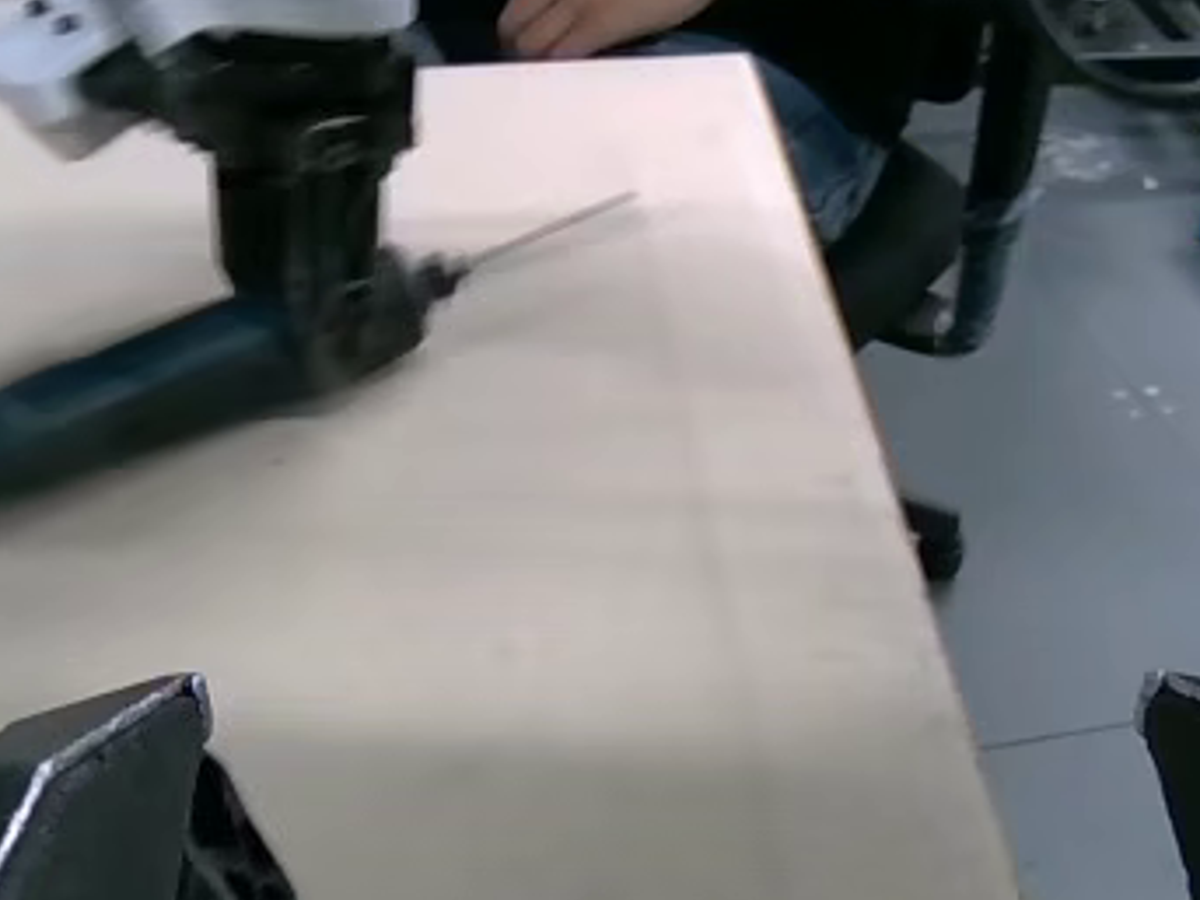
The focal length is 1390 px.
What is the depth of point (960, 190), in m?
1.018
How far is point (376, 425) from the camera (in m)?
0.429
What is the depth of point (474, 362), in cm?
45.1
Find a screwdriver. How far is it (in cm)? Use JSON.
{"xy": [225, 365], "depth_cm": 41.4}
